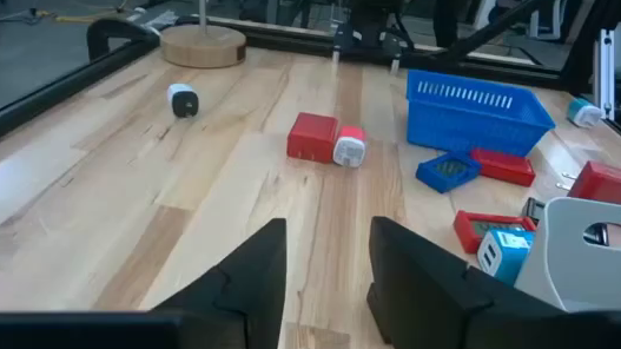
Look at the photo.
Vertical direction of the red plug block @ column 606, row 183 from the blue tray @ column 469, row 112 in the frame: down
Moving the blue tray @ column 469, row 112 over to the red plug block @ column 606, row 183 requires a horizontal shift in the frame to the right.
